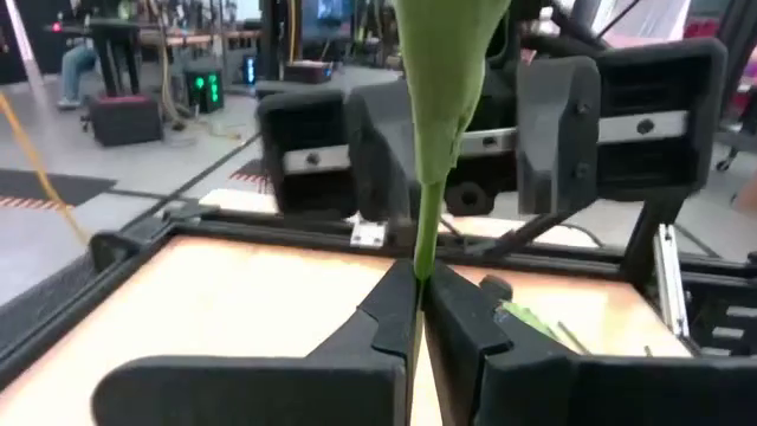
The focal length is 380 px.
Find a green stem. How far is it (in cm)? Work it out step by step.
Location: (432, 191)
Endpoints: (422, 284), (433, 183)
Apparent size = √((433 - 422)² + (284 - 183)²) = 102 px
True size ≈ 2.5 cm
Depth = focal length · true size / apparent size = 380 · 2.5 / 102 = 9.3 cm
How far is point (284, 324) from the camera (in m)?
0.453
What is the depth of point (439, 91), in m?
0.074
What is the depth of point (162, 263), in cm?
53.7
